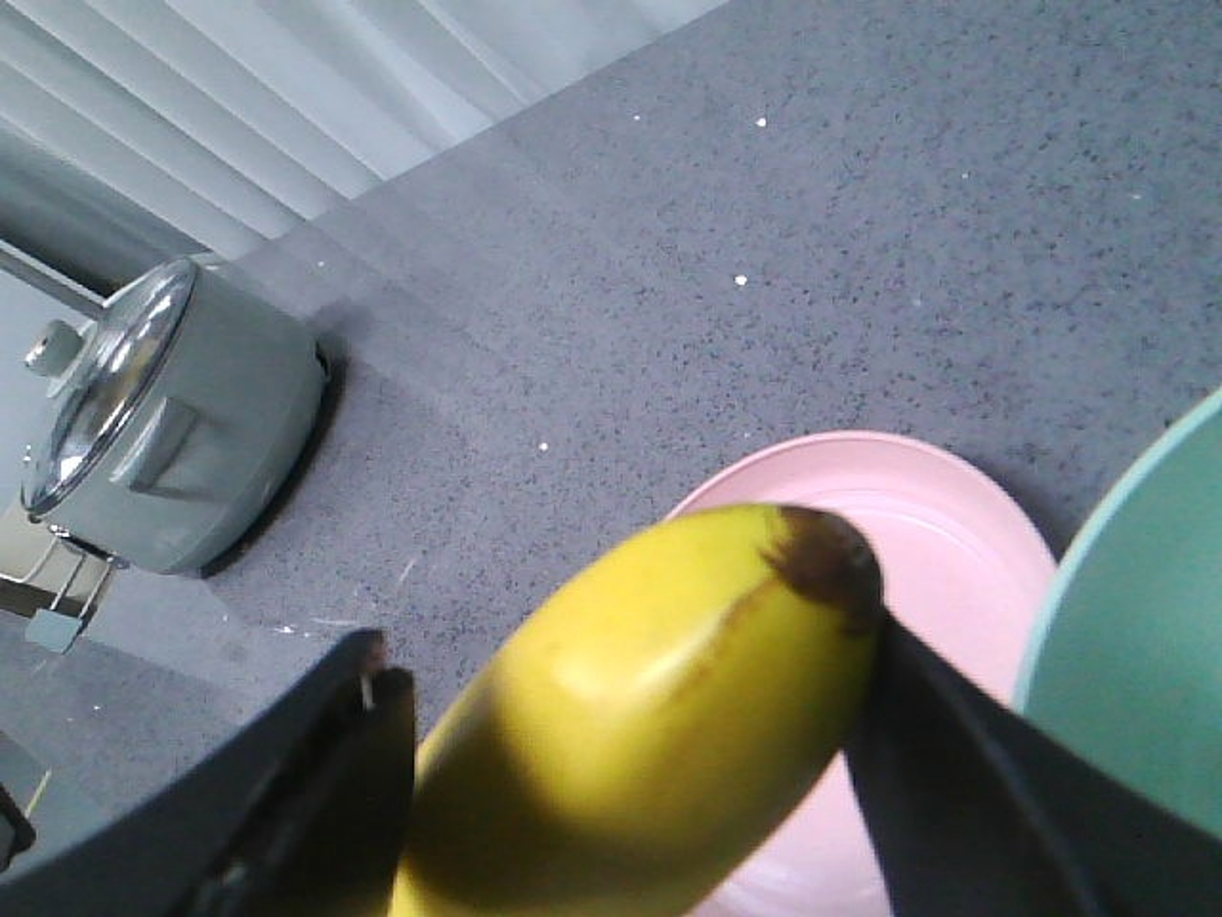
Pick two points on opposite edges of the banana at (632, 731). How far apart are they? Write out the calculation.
Actual size ≈ 3.6 cm
Endpoints: (524, 623), (750, 850)
Size in pixels = √((750 − 524)² + (850 − 623)²) = 320 px
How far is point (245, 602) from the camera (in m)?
0.720
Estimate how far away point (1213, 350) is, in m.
0.298
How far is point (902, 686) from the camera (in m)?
0.097
